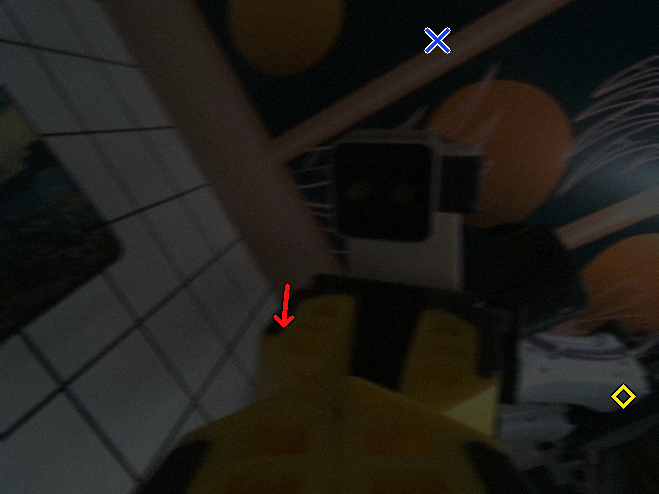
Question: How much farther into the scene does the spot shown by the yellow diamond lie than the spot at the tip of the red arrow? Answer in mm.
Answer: About 225 mm

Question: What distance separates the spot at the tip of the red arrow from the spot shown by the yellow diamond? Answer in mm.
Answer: About 376 mm

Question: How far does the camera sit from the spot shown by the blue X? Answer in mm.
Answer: About 607 mm

